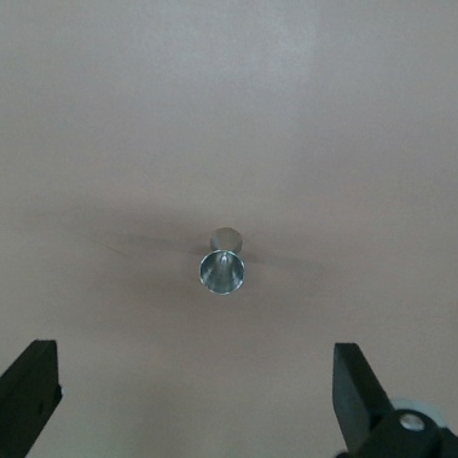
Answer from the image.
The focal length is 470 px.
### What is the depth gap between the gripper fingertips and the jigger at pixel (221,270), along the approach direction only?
13.6 in

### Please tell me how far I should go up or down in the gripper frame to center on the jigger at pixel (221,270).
down 3.0 in

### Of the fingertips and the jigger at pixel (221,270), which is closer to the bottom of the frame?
the fingertips

